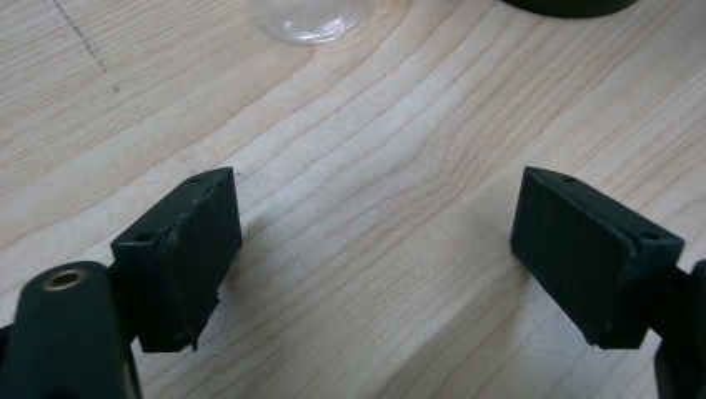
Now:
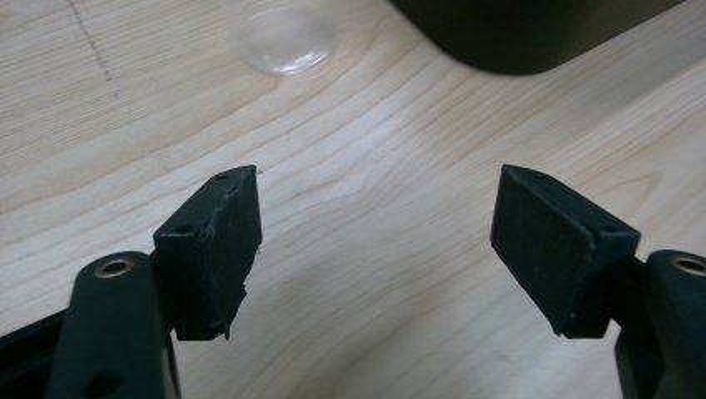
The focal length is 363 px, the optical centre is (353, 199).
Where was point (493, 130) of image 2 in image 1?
[580, 84]
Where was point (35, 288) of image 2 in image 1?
hidden
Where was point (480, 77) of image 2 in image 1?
[549, 23]
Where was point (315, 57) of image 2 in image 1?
[350, 19]
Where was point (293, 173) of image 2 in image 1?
[353, 161]
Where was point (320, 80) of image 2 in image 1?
[362, 45]
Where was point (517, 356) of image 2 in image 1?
hidden
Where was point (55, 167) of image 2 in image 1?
[56, 185]
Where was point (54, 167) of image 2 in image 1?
[53, 185]
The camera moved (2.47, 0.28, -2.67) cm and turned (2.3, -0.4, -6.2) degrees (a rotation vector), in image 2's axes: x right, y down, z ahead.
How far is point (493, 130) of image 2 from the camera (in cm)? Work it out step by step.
In image 1: (580, 84)
Lens distortion: small
Without the rotation = (580, 84) rotated by (-2.3, 0.4, 6.2) degrees = (591, 124)
Shift in x = 591 - 493 = 98 px
Pixels from centre = 591 - 353 = 238 px
Depth = (focal length * move right - pixels from centre * move ahead) / shift = (363 * 2.47 - 238 * (-2.67)) / 98 = (896.61 - (-635.46)) / 98 = 1532.07 / 98 = 15.6 cm
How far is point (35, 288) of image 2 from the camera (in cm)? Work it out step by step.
In image 1: hidden, so can't triangulate
Estimated depth ≈ 11.5 cm
